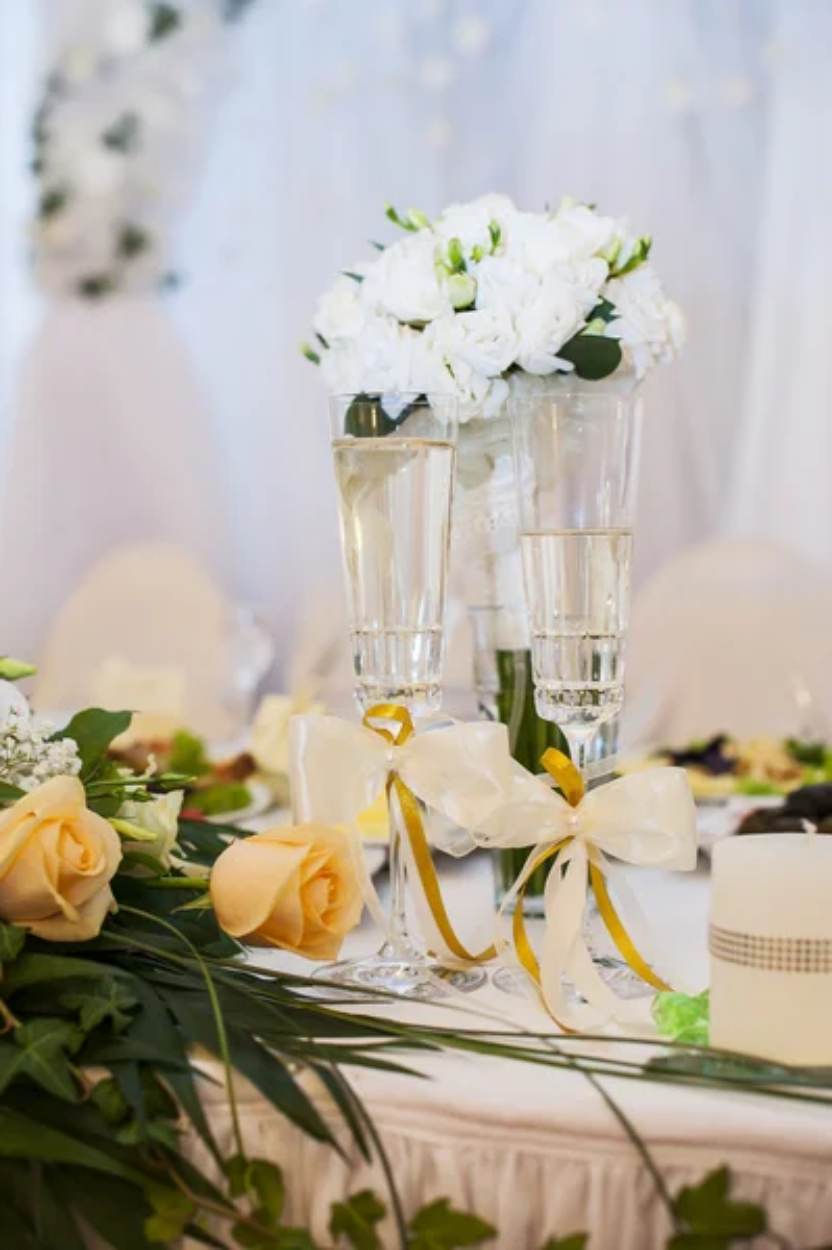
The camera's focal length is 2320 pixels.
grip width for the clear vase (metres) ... 0.09
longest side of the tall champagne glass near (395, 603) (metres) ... 0.25
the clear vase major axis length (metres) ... 0.26
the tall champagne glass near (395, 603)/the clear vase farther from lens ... clear vase
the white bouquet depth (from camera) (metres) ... 1.04
